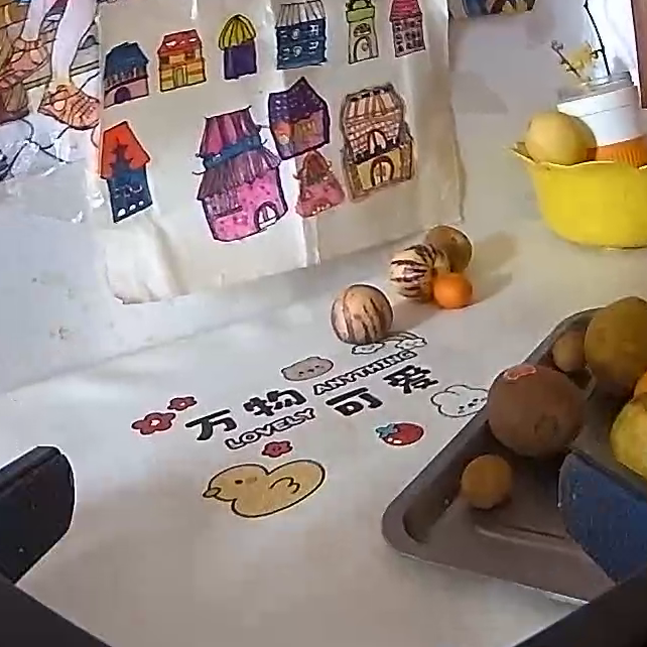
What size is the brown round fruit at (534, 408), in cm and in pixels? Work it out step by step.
Real size ≈ 5.3 cm
Edge pixels: (511, 452), (556, 370)
Size in pixels = √((556 - 511)² + (452 - 370)²) = 94 px
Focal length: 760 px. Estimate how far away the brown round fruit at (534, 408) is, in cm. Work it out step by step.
Depth = focal length · real size / size in pixels = 760 · 5.3 / 94 = 42.9 cm
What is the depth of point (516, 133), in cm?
79.2
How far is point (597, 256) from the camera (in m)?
0.686
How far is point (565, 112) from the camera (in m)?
0.674
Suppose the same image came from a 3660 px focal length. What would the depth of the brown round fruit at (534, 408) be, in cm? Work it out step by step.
Depth = focal length · real size / size in pixels = 3660 · 5.3 / 94 = 206.4 cm
